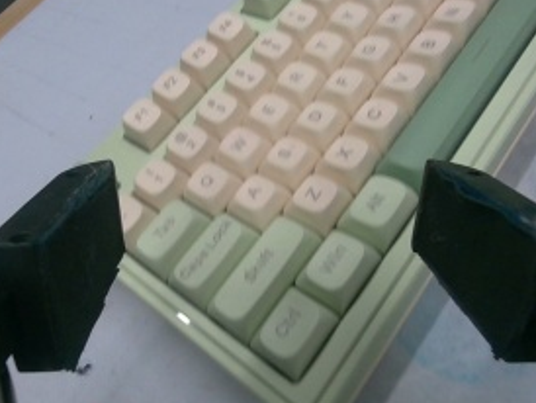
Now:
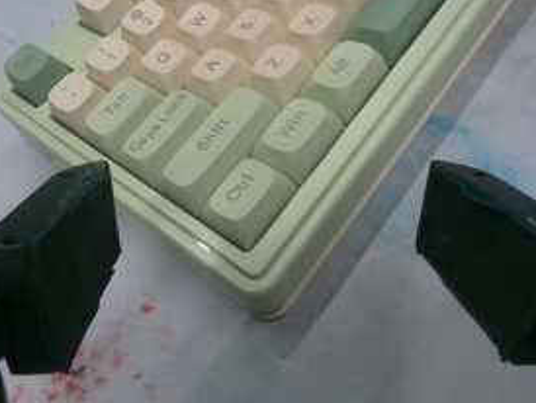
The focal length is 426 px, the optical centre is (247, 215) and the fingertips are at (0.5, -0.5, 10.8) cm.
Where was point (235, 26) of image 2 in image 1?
[274, 153]
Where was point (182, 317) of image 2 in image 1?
out of view
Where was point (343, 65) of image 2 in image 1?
[378, 201]
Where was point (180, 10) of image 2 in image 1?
[221, 134]
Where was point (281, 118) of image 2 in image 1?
[323, 251]
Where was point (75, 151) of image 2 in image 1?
[129, 271]
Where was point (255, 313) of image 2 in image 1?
out of view
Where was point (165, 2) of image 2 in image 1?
[207, 126]
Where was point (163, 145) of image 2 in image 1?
[212, 273]
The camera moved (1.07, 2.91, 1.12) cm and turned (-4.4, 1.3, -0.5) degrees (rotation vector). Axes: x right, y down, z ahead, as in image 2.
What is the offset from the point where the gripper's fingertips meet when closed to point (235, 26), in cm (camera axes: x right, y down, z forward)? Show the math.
Match in image 1: (274, 153)
Lens distortion: small
Corrected for the turn = (274, 153) rotated by (4.4, -1.3, 0.5) degrees = (265, 119)
Disparity in y = 119 - 26 = 93 px
Pixels from centre = 119 - 215 = -96 px
Depth = (focal length * move down - pixels from centre * move ahead) / disparity = (426 * 2.91 - (-96) * 1.12) / 93 = (1239.66 - (-107.52)) / 93 = 1347.18 / 93 = 14.5 cm
Right of the camera = (x - centre x) * depth / focal length = (235 - 247) * 14.5 / 426 = -0.4 cm
Down from the camera = (y - centre y) * depth / focal length = (26 - 215) * 14.5 / 426 = -6.4 cm
Offset = (right, down, depth) - fingertips = (-0.4, -6.4, 14.5) - (0.5, -0.5, 10.8) = (-0.9, -5.9, 3.7) cm
If I closed now, would that point be between the fingertips? no
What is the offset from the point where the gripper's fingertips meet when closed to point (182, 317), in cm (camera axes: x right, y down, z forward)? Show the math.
Match in image 1: out of view, so can't triangulate
Depth by eye ≈ 13.4 cm
Right of the camera = (x - centre x) * depth / focal length = (182 - 247) * 13.4 / 426 = -2.0 cm
Down from the camera = (y - centre y) * depth / focal length = (317 - 215) * 13.4 / 426 = 3.2 cm
Offset = (right, down, depth) - fingertips = (-2.0, 3.2, 13.4) - (0.5, -0.5, 10.8) = (-2.5, 3.7, 2.6) cm
If I closed now, would that point be between the fingertips? no
